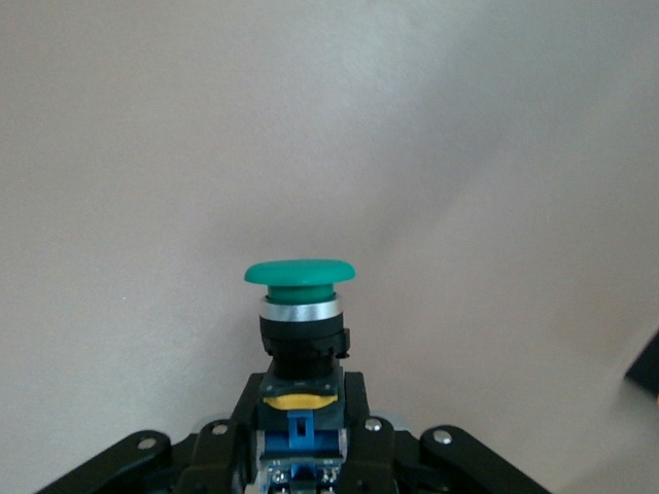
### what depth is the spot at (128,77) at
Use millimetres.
260 millimetres

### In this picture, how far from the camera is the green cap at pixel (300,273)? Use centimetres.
12.8 centimetres

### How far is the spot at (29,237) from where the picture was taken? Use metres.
0.279 metres

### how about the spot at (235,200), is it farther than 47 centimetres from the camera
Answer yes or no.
no

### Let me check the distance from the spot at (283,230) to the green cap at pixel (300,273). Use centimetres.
15.8 centimetres

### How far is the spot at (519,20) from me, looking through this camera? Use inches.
10.2 inches

